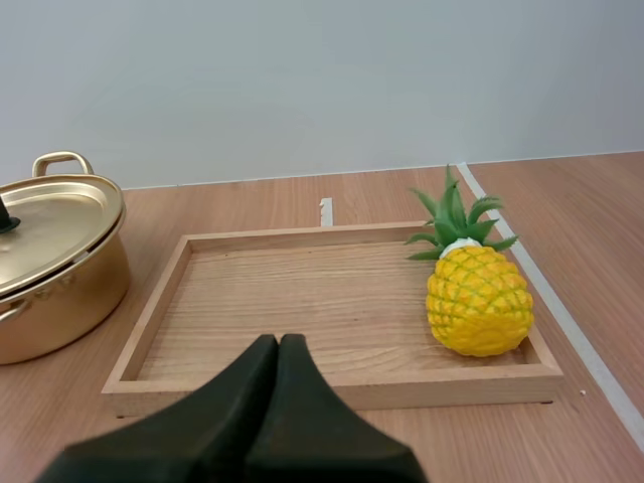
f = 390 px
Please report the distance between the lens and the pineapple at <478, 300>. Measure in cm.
around 21.0 cm
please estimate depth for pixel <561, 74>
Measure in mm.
around 407 mm
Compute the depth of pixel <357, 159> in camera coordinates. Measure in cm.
around 46.9 cm
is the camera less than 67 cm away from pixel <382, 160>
yes
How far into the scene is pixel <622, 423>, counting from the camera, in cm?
around 21.1 cm
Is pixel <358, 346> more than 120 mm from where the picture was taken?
yes
